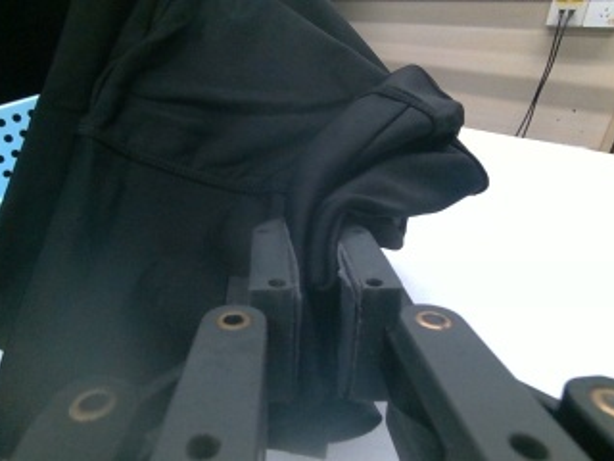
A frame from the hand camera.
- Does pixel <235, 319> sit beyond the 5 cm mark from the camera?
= yes
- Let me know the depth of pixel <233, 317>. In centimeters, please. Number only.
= 7.0
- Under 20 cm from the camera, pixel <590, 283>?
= no
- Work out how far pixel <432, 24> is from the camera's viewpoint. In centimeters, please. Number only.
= 136.3
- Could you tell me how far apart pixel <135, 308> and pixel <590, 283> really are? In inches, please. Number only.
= 10.6
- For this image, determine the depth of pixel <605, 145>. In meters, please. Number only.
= 1.302
